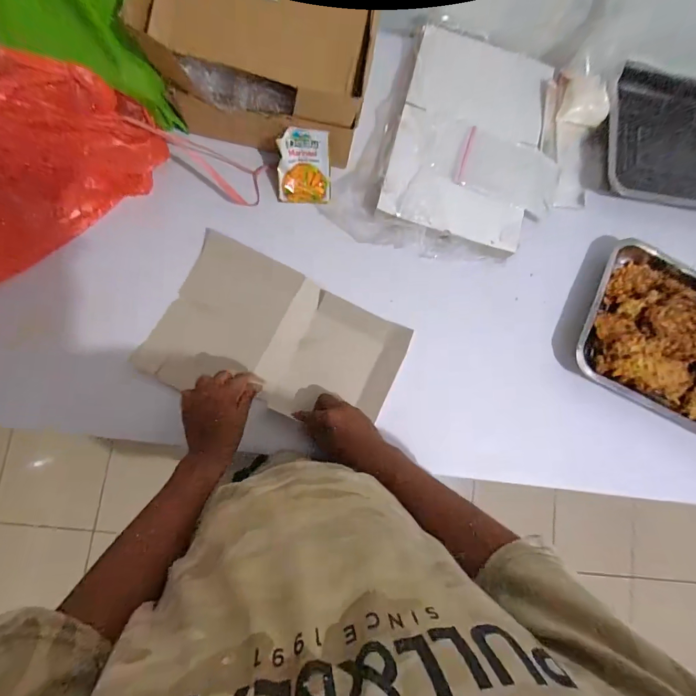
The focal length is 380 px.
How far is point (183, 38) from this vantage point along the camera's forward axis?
0.46m

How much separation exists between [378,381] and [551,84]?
0.57 m

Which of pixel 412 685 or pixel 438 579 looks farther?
pixel 438 579

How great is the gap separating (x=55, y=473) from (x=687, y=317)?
64.64 inches

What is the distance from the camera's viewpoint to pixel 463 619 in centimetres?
19.8

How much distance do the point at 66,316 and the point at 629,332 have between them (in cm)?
98.9

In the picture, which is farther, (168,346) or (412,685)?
(168,346)

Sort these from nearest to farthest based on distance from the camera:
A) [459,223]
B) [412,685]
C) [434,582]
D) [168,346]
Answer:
[412,685], [434,582], [168,346], [459,223]

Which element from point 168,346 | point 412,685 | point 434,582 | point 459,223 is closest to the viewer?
point 412,685

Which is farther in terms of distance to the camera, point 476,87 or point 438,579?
point 476,87

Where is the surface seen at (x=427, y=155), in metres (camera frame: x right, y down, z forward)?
(0.129, -0.312, 0.613)

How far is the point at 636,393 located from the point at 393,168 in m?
0.53

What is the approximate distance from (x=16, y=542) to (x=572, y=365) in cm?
158.7

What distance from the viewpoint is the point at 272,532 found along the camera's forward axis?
0.26 meters

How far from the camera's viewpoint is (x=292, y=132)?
1.786 feet

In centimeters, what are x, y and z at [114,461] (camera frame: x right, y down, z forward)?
(-75.2, 36.5, 122.3)

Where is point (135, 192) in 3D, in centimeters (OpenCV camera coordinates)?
(-32.8, -24.0, 58.7)

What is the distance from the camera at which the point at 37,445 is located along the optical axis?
3.880ft

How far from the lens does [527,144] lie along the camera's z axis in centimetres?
63.1

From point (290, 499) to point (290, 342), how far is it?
1.031ft

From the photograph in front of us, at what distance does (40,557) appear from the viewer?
1.18m

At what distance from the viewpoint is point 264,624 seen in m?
0.19

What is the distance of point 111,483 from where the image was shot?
48.16 inches
